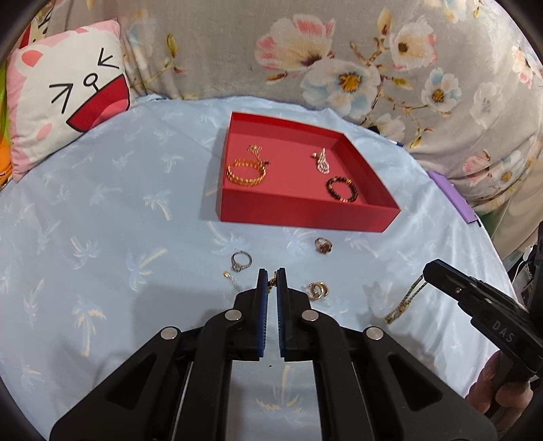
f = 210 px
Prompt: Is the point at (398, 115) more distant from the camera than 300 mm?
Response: yep

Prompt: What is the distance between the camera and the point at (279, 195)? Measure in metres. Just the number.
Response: 0.212

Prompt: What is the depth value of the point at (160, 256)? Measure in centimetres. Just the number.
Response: 18.2

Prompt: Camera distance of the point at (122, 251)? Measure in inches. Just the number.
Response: 6.7

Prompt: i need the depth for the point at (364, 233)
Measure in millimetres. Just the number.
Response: 278

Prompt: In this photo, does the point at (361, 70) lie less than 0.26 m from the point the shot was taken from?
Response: nope

